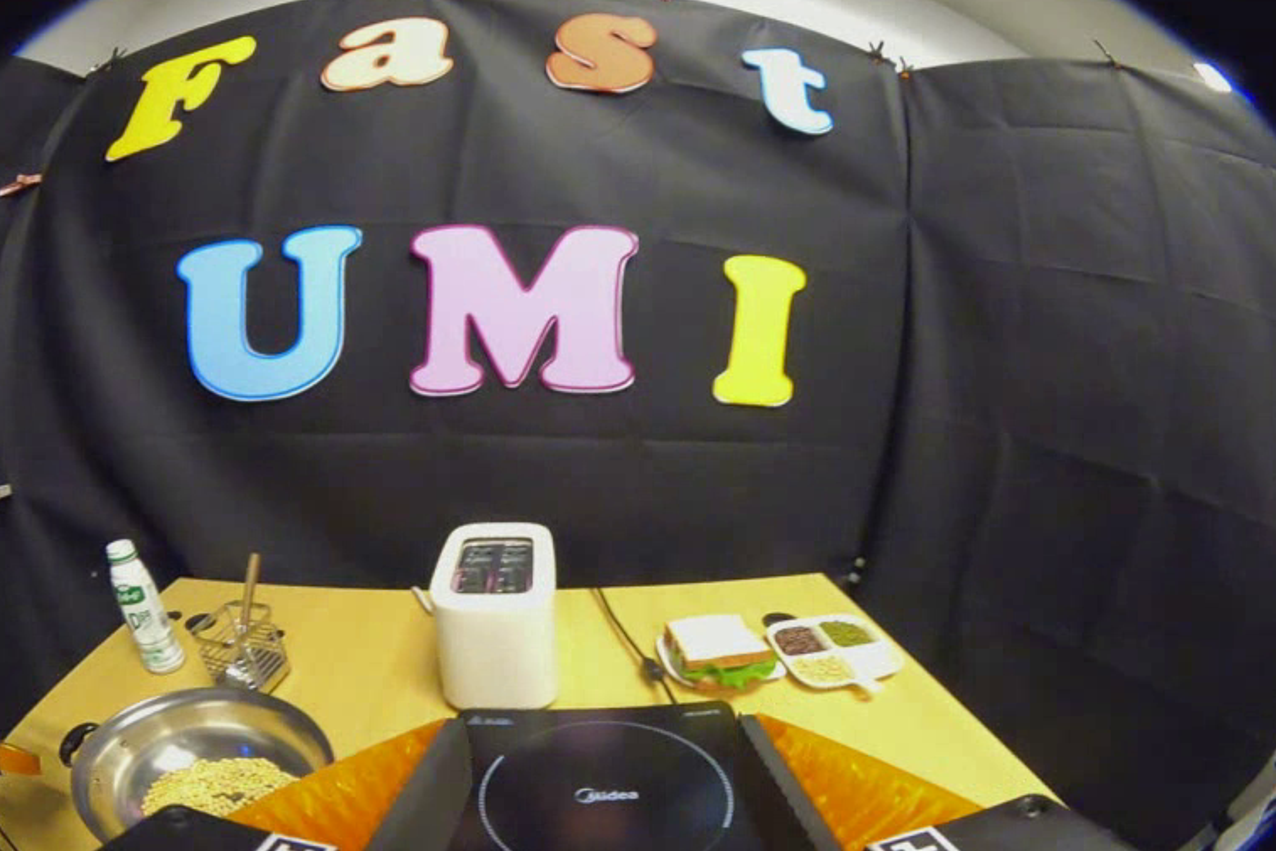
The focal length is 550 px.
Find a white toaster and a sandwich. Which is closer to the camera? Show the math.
White toaster: at (489, 594), depth ≈ 52.0 cm
Sandwich: at (722, 656), depth ≈ 57.7 cm
Comparison: 52.0 < 57.7
Closer: white toaster
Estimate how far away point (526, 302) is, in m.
0.809
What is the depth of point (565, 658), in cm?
66.1
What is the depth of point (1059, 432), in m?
0.689
